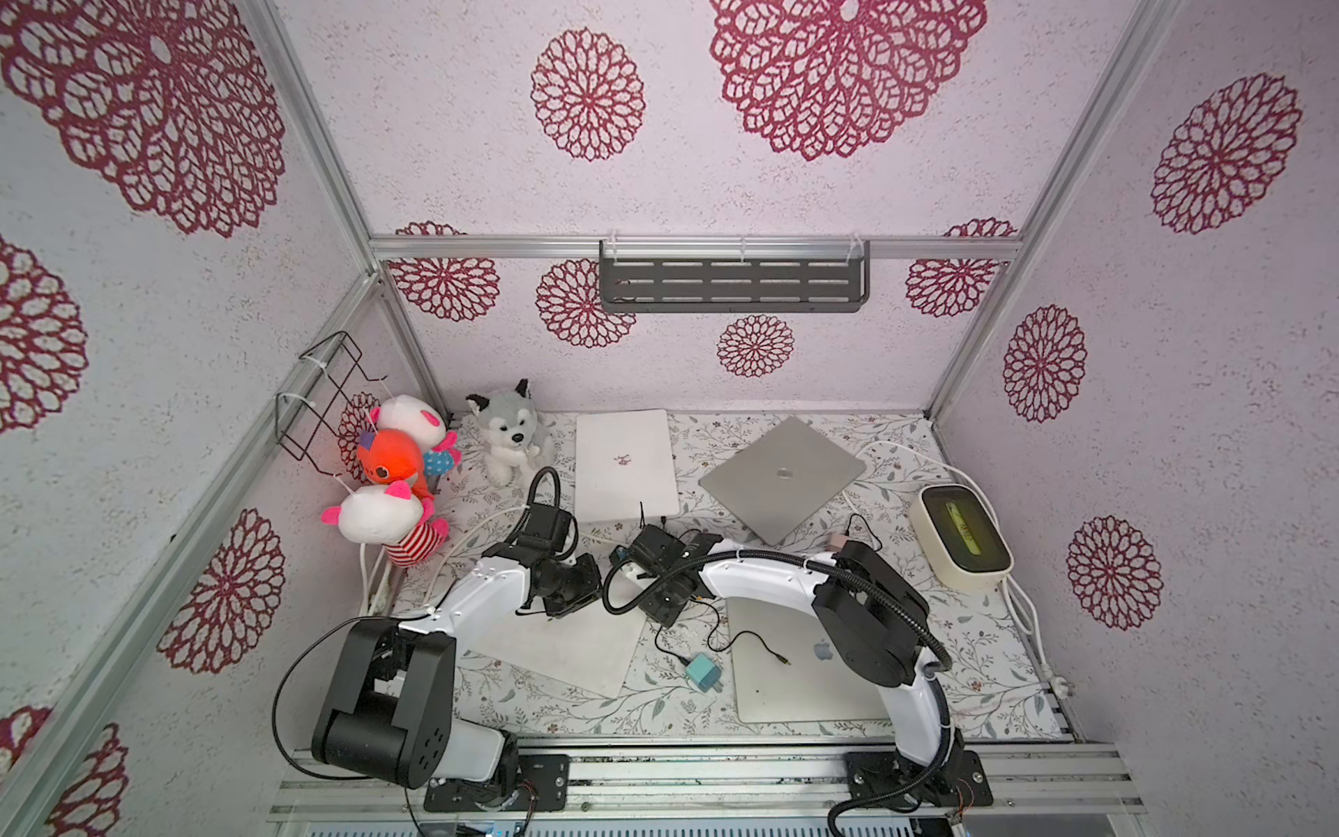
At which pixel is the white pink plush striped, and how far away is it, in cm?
(395, 516), 82.1 cm
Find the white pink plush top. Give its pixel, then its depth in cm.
(411, 414), 95.2 cm
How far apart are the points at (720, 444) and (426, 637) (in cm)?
81.8
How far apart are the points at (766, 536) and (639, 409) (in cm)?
45.8
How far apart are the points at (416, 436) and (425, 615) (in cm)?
57.5
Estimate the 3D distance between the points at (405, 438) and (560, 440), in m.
0.326
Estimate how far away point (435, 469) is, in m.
1.054
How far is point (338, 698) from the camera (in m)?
0.441
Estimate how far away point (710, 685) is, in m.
0.828
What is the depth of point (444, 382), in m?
1.203
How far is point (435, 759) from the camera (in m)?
0.462
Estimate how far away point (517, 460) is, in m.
1.047
